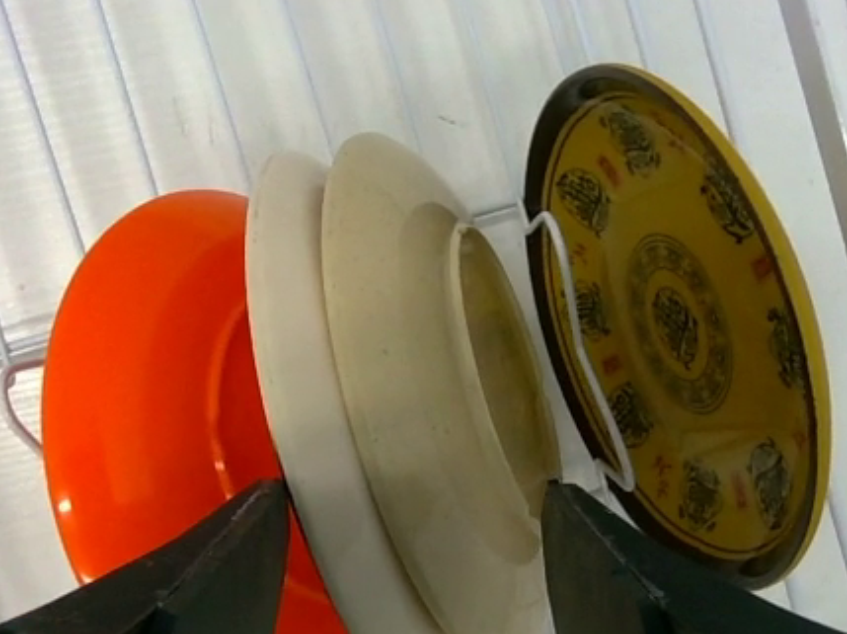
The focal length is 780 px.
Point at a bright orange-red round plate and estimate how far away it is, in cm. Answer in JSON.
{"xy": [153, 413], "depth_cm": 16.0}
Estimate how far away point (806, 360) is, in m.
0.174
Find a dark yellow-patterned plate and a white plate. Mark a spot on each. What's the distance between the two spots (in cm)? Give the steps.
Dark yellow-patterned plate: at (701, 342), depth: about 21.3 cm
White plate: at (468, 546), depth: about 17.5 cm
Offset in the image plane: about 8.2 cm
Depth offset = 21.3 - 17.5 = 3.8 cm
Distance = sqrt(offset in the image plane^2 + depth offset^2) = sqrt(8.2^2 + 3.8^2) = 9.0 cm
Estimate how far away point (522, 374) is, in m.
0.224
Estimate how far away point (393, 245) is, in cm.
17.8
